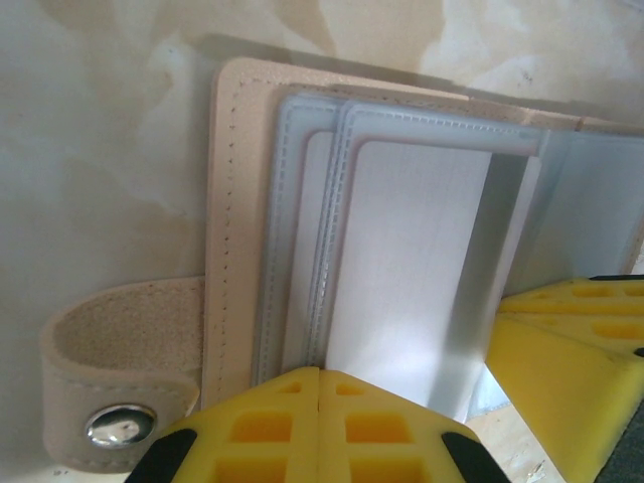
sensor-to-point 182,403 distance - 7.0 centimeters
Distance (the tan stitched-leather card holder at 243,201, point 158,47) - 2.9 centimeters
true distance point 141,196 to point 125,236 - 0.8 centimeters
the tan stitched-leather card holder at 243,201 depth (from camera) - 7.7 centimeters
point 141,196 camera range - 7.1 centimeters
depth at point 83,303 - 7.2 centimeters
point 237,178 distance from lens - 7.5 centimeters
